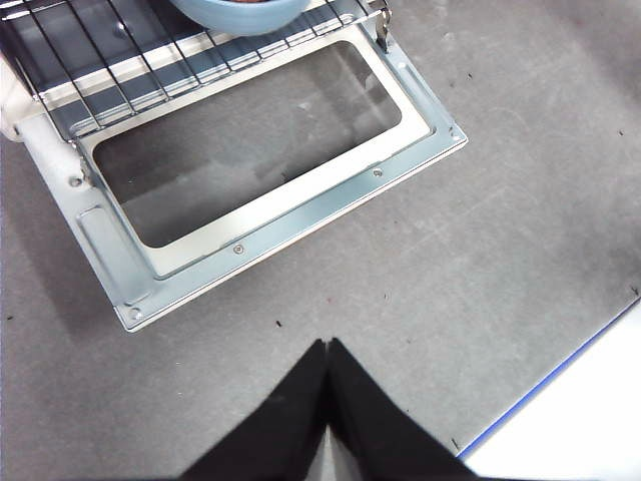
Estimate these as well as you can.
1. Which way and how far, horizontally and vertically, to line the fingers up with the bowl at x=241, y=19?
left 0.058m; up 0.102m
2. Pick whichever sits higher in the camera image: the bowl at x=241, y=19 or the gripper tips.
the bowl at x=241, y=19
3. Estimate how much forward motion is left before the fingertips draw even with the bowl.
0.228m
